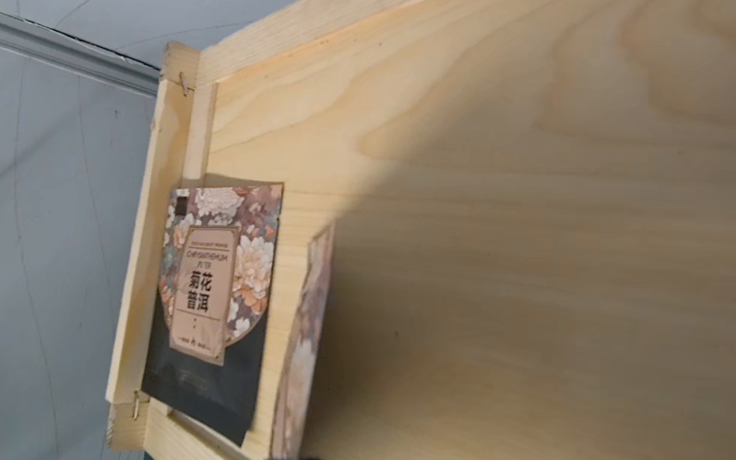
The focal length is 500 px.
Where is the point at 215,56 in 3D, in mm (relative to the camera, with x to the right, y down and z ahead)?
(-74, -78, 229)

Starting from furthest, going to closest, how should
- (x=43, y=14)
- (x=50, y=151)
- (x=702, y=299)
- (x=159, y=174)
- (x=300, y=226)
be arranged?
(x=50, y=151), (x=43, y=14), (x=159, y=174), (x=300, y=226), (x=702, y=299)

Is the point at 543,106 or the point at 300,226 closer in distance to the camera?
the point at 543,106

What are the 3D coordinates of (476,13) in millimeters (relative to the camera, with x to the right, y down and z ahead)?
(28, -56, 143)

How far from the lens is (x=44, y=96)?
587 millimetres

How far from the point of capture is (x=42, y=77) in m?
0.58

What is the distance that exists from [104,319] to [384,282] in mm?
633

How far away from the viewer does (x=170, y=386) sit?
213 mm

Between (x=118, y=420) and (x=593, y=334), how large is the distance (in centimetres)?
20.3

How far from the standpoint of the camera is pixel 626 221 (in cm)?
11.1

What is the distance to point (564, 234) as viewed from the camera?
0.12 metres

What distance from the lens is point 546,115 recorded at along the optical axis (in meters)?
0.13

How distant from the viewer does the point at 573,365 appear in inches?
4.46

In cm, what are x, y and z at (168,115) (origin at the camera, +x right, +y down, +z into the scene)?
(-9.9, -5.4, 23.4)

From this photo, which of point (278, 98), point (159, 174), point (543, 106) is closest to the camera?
point (543, 106)

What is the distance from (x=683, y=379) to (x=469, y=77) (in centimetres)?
8.0

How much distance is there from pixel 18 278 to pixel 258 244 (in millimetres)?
560

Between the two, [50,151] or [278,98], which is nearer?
[278,98]

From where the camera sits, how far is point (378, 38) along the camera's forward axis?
0.17 metres

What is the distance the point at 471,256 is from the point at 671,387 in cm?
4.6

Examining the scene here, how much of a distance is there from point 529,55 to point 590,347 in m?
0.07

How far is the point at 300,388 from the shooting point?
11.2 cm

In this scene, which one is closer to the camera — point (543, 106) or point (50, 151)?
point (543, 106)
